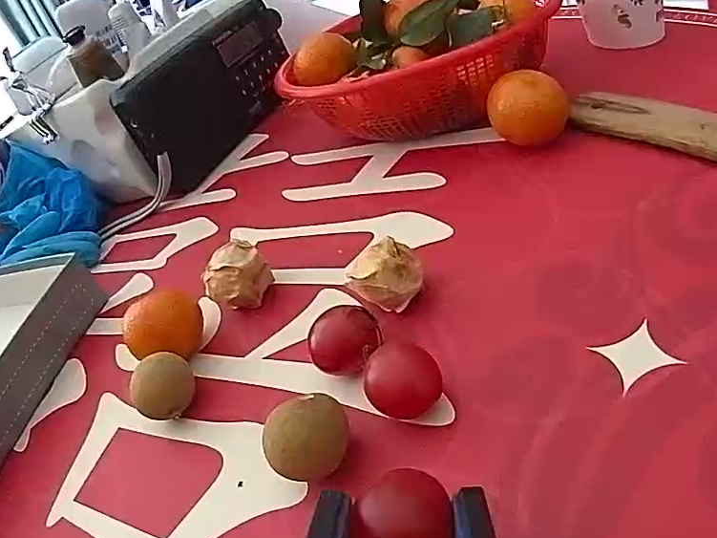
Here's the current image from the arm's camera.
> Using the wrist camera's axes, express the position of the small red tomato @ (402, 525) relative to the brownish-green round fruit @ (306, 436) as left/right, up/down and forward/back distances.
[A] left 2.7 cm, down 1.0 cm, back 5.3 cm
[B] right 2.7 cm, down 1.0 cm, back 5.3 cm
[B] right 2.7 cm, down 1.0 cm, back 5.3 cm
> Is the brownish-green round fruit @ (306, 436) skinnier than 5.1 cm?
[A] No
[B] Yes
[B] Yes
